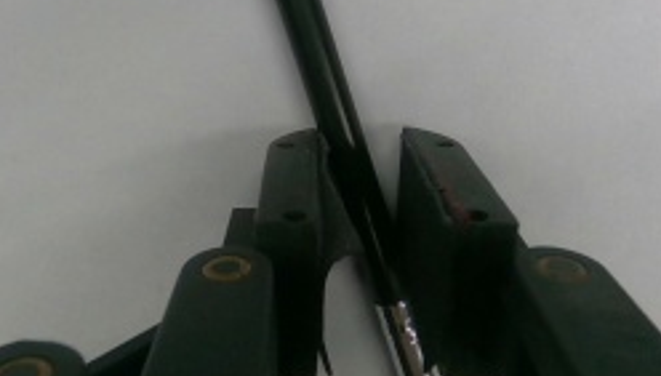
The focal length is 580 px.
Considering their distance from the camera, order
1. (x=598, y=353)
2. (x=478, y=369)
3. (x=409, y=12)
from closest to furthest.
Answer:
1. (x=598, y=353)
2. (x=478, y=369)
3. (x=409, y=12)

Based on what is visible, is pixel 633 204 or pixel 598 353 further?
pixel 633 204

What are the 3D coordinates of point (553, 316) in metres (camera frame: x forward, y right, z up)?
(0.063, 0.023, -0.013)

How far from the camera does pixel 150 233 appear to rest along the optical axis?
0.110m

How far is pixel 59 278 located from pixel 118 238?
1.5cm

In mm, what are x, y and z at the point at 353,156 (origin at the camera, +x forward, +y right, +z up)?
(100, 4, 6)

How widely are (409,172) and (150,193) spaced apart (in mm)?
50

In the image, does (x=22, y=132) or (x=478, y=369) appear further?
(x=22, y=132)

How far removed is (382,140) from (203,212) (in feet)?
0.119

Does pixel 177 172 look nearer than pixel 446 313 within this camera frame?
No

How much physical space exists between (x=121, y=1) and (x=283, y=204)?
0.174 feet

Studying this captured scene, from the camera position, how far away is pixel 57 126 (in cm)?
10.4

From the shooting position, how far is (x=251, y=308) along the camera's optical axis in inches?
2.47

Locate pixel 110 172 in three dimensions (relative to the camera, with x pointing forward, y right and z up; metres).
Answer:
(0.107, -0.041, 0.003)

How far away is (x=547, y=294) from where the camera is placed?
0.066 m

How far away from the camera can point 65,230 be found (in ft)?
0.359

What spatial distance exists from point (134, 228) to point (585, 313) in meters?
0.080

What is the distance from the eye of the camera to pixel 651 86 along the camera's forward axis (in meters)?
0.107

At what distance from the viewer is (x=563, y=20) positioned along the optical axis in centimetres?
10.3

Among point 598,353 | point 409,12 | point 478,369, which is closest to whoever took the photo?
point 598,353

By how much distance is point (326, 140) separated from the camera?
105 millimetres

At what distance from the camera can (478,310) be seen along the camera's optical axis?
0.250ft
